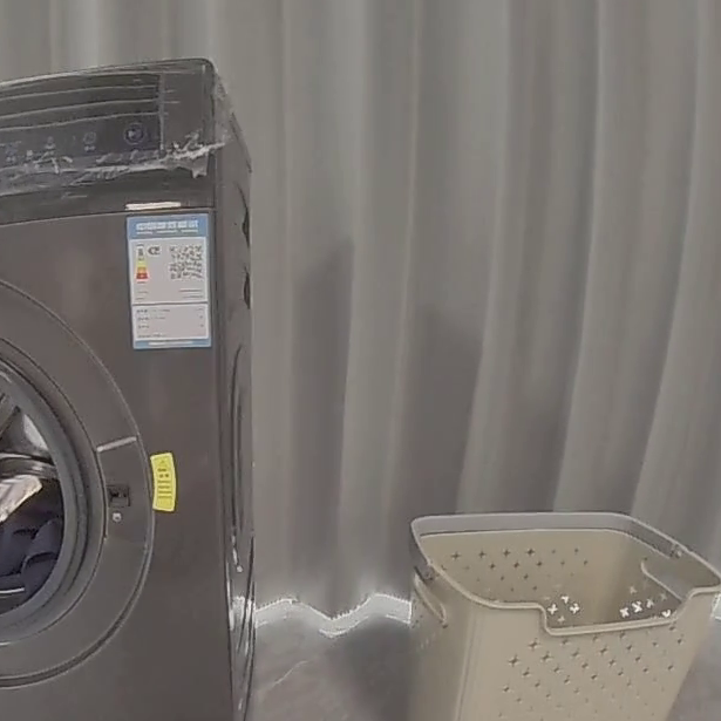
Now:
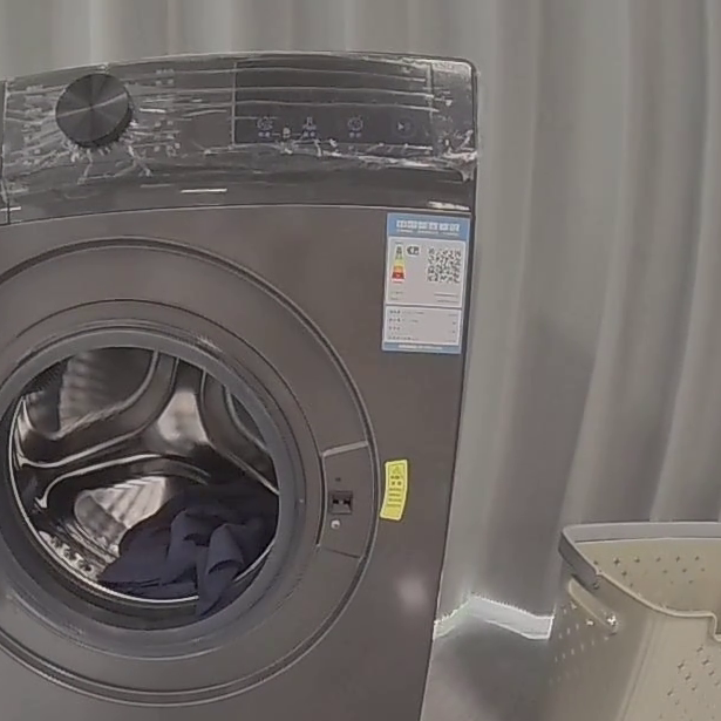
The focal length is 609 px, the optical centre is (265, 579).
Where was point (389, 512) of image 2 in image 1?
[162, 505]
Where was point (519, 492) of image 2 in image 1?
[415, 486]
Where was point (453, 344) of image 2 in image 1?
[202, 337]
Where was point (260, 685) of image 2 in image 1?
[75, 671]
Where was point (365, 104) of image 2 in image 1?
[99, 118]
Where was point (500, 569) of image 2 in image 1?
[397, 564]
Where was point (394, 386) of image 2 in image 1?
[150, 382]
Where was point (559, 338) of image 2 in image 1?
[447, 329]
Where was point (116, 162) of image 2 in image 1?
out of view
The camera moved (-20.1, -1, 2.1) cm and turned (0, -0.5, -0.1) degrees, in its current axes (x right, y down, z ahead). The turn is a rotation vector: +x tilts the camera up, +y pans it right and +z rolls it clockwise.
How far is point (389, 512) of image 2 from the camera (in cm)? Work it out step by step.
Match in image 1: (162, 505)
Lens distortion: small
Without the rotation = (162, 505) rotated by (0, 0.5, 0.1) degrees = (168, 505)
Disparity in x = 168 - 389 = -221 px
Pixels from centre = 168 - 265 = -97 px
Depth = (focal length * move right - pixels from centre * move ahead) / disparity = (609 * (-20.1) - (-97) * 2.1) / (-221) = (-12240.9 - (-203.7)) / (-221) = -12037.2 / (-221) = 54.5 cm
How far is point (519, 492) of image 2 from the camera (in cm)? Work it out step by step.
Match in image 1: (415, 486)
Lens distortion: too large to triangulate
Depth by eye ~ 115.7 cm
